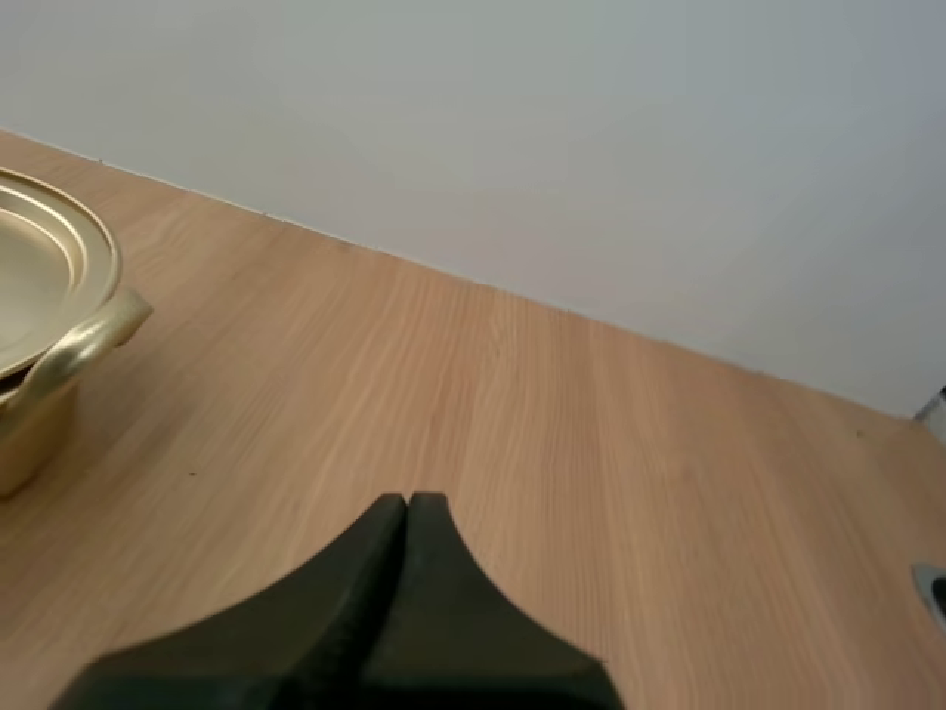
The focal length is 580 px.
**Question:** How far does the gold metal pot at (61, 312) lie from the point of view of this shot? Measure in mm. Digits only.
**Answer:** 209

